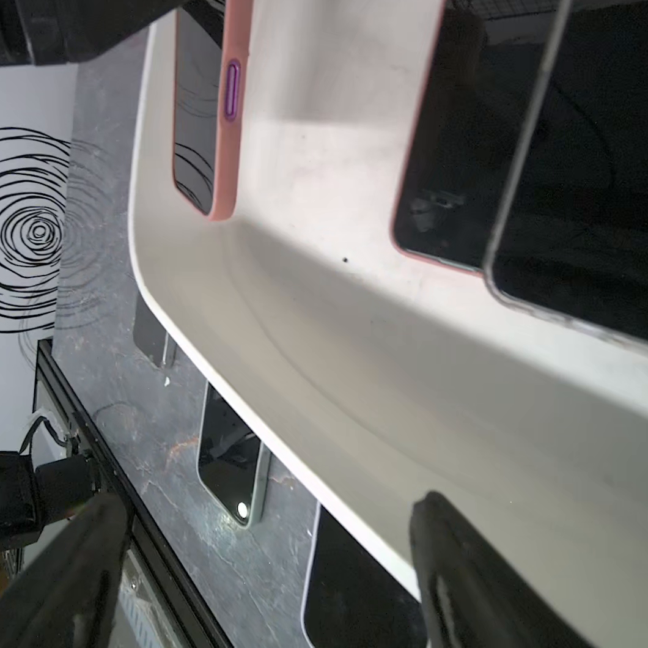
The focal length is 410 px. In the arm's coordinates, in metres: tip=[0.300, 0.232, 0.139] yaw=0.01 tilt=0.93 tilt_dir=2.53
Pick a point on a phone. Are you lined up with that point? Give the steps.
Phone: pixel (216, 14)
Going straight down, the gripper lands at: (481, 411)
Gap right in the image ~ -0.055 m
Gap up in the image ~ 0.144 m
Image right, in the arm's axes = (cos(yaw), sin(yaw)) = (cos(0.01), sin(0.01)) = (1.000, 0.010)
Image up, in the arm's axes = (-sin(yaw), cos(yaw)) = (-0.010, 1.000)
Move = gap right * image right + gap up * image up = -0.055 * (1.000, 0.010) + 0.144 * (-0.010, 1.000) = (-0.056, 0.143) m
Target = tip + move = (0.300, 0.232) + (-0.056, 0.143) = (0.244, 0.375) m
Length of the move = sqrt((-0.056)**2 + 0.143**2) = 0.154 m
Lined up (within 0.02 m)? 0.154 >= 0.02, so no
